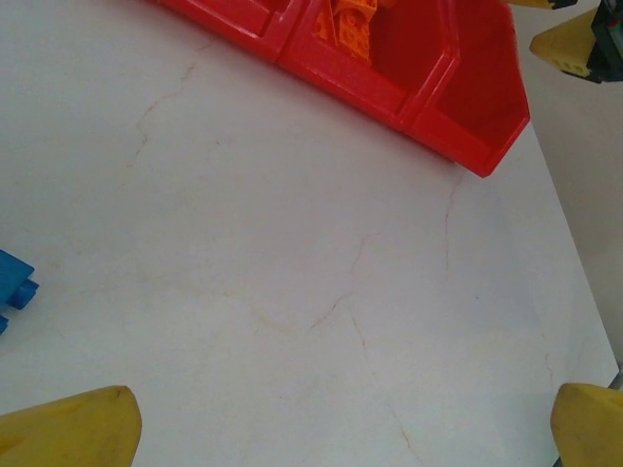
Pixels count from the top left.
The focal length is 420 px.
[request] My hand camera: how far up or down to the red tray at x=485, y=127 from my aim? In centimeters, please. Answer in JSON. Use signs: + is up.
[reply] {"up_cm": 0.6}
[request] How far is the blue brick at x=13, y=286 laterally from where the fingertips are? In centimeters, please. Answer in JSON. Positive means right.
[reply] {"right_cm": -12.2}
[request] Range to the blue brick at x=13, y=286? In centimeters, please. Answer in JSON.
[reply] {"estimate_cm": 15.1}
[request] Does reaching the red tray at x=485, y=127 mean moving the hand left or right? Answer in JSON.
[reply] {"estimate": "right"}
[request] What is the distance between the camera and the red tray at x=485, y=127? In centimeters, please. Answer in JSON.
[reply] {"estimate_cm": 41.4}
